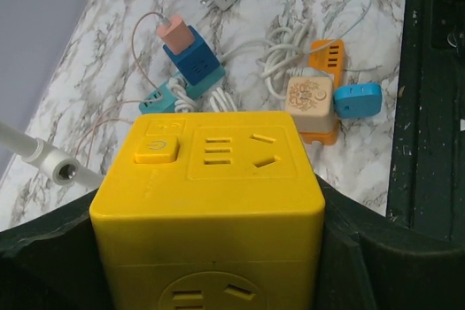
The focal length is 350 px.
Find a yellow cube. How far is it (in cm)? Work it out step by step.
Pixel: (207, 215)
Edge pixels: (92, 225), (321, 225)
Span in the image = 321 - 92 = 229 px
Physical span ≈ 5.7 cm
Depth = focal length × physical span / span in the image = 350 × 5.7 / 229 = 8.7 cm
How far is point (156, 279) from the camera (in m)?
0.091
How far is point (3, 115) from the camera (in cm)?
70.1
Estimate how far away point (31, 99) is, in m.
0.752
